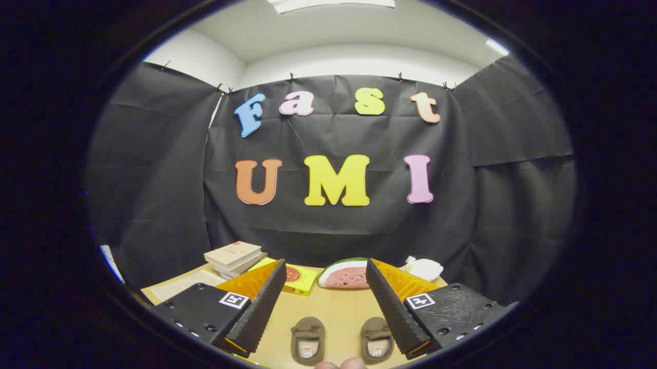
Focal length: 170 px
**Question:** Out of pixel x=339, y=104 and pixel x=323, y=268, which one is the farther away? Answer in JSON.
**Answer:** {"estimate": "pixel x=339, y=104"}

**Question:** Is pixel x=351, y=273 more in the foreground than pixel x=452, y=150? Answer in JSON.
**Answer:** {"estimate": true}

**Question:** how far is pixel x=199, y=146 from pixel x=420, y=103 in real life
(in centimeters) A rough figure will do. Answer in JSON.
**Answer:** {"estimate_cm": 157}

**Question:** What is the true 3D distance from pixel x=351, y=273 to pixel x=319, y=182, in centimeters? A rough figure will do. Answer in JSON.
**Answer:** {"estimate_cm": 56}

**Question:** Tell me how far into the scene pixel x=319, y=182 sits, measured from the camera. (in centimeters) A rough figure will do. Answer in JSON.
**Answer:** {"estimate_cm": 90}

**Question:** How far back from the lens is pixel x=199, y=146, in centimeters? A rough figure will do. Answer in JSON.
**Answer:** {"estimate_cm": 86}

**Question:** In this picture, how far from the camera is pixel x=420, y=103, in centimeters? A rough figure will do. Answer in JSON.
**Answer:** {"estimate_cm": 85}

